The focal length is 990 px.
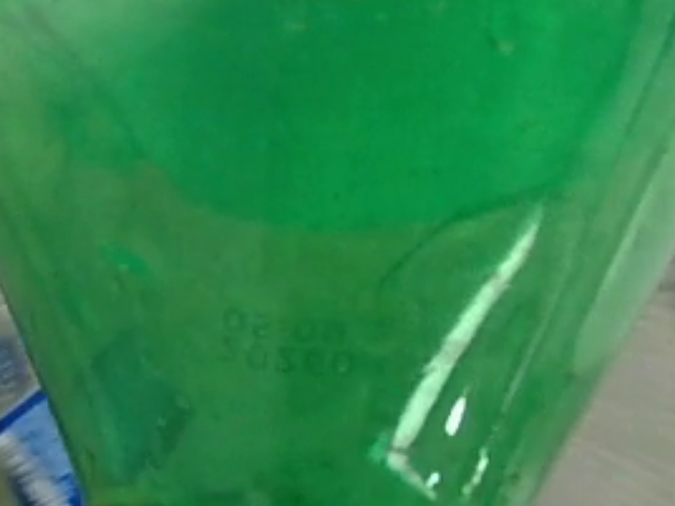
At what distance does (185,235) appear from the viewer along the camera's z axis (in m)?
0.070

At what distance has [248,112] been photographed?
0.232ft

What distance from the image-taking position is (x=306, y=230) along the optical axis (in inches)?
2.71

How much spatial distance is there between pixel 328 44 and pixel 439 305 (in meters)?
0.020

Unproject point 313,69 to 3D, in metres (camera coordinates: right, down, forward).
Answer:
(-0.002, -0.013, 0.071)

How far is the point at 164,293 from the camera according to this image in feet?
0.231

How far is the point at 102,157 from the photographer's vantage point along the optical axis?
74mm

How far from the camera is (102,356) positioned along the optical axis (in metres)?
0.072

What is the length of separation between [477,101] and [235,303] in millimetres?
23

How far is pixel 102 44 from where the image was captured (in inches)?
2.95

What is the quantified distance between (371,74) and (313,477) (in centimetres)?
2.9

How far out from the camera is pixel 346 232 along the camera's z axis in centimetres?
6.9

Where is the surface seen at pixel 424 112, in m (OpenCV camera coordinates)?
(0.006, -0.010, 0.072)

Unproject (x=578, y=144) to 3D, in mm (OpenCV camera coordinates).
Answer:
(18, -8, 76)

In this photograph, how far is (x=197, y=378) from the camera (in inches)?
2.71
